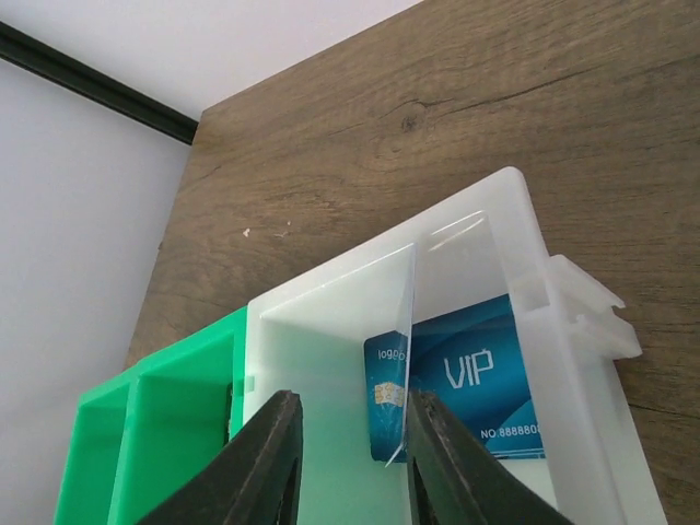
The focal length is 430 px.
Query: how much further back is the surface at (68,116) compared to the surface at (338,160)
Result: Approximately 21.1 cm
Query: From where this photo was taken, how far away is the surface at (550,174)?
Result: Approximately 18.5 cm
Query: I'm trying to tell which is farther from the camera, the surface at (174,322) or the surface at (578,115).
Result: The surface at (174,322)
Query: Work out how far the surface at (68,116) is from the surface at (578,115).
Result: Approximately 56.4 cm
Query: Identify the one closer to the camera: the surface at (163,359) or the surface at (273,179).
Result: The surface at (163,359)
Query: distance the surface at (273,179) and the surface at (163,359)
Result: Approximately 18.6 cm
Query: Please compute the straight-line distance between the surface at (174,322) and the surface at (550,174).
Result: Approximately 38.0 cm
